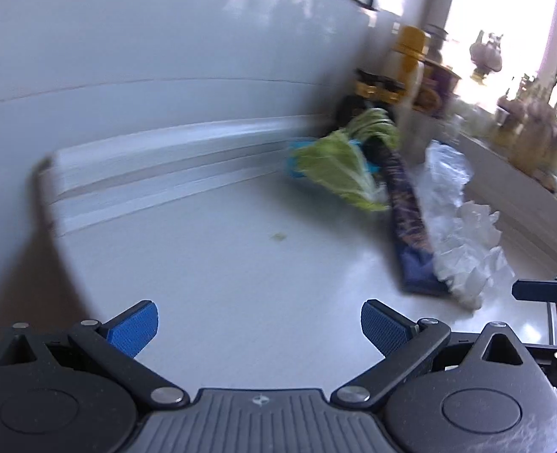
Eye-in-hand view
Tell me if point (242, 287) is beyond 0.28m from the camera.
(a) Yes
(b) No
b
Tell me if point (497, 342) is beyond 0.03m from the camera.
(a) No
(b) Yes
b
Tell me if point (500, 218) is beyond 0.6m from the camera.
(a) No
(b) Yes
a
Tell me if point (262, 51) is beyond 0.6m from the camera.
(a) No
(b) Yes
a
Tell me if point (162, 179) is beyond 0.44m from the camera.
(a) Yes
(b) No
b
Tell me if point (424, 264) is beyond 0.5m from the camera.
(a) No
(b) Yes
a
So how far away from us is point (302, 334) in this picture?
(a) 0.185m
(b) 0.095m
a
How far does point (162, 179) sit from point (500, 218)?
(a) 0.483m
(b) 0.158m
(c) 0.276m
a
